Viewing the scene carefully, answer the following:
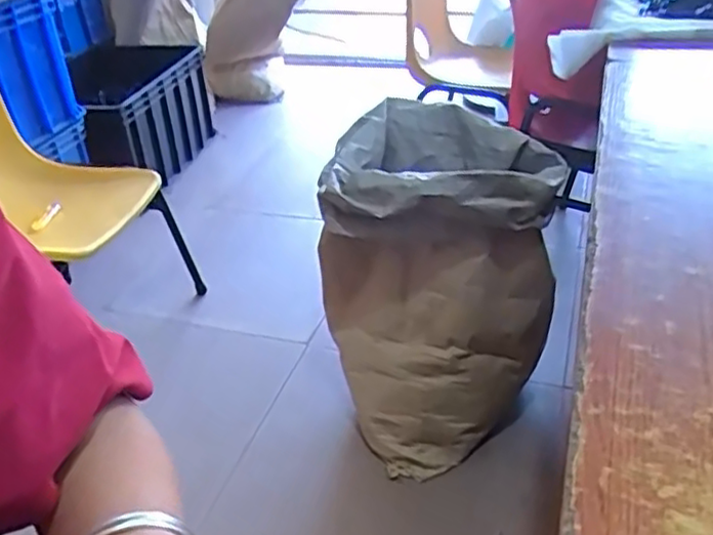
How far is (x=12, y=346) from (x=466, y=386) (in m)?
0.843

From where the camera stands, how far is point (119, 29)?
2257 mm

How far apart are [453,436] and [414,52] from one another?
118.5 cm

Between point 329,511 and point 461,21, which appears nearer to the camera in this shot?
point 329,511

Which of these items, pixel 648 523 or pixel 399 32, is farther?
pixel 399 32

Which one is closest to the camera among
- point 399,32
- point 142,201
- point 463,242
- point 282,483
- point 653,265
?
point 653,265

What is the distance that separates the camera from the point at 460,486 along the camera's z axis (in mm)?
1059

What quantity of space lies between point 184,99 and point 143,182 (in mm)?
800

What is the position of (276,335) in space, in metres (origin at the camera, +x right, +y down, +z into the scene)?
(-0.164, 0.139, 1.410)

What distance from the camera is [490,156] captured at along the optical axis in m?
1.063

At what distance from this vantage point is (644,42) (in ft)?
3.364

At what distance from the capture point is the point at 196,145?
2.085 m

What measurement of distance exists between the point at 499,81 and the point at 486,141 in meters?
0.656

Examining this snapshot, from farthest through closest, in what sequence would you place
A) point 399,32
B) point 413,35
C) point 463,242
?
point 399,32 → point 413,35 → point 463,242

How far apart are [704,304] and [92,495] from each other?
387 millimetres

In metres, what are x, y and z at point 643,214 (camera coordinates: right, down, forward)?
(0.235, -0.043, 0.563)

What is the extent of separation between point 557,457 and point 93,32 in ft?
6.097

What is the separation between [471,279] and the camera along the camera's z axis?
996mm

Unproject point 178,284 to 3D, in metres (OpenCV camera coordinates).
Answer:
(-0.380, 0.036, 1.473)

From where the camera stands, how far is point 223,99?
2.418m

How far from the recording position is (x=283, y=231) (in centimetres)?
176.1

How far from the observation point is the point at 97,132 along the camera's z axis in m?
1.725

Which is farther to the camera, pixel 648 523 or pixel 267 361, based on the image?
pixel 267 361
